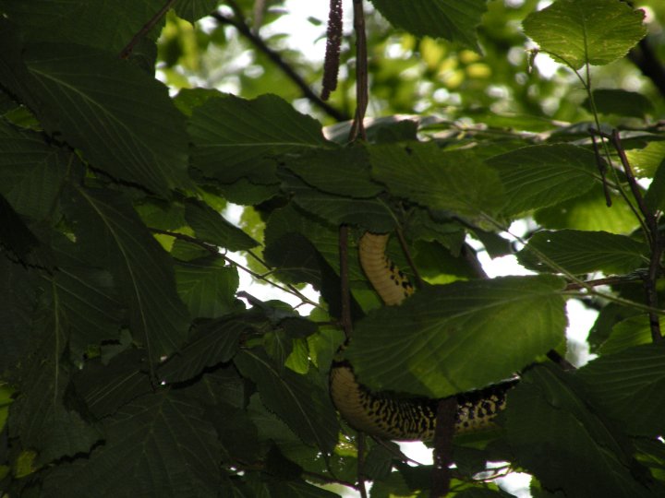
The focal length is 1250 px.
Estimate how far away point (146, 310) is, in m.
0.612
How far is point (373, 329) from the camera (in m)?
0.561
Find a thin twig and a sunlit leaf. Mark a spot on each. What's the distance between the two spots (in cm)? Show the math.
Thin twig: pixel (652, 238), depth ≈ 64.5 cm
Sunlit leaf: pixel (584, 252), depth ≈ 68.9 cm
Difference across the image ≈ 2.7 cm
Depth difference = 68.9 - 64.5 = 4.4 cm
Straight-line distance = √(difference across the image² + depth difference²) = √(2.7² + 4.4²) = 5.2 cm
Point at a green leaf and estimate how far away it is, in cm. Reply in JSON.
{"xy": [459, 335], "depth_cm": 55.3}
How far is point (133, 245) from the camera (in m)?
0.611
